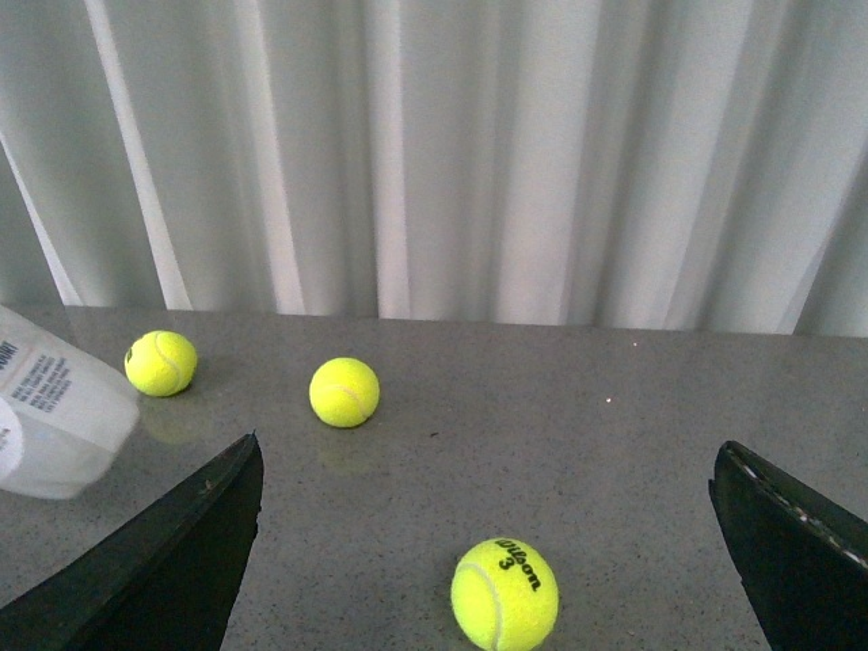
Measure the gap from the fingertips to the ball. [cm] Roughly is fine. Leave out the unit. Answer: 25
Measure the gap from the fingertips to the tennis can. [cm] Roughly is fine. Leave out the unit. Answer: 35
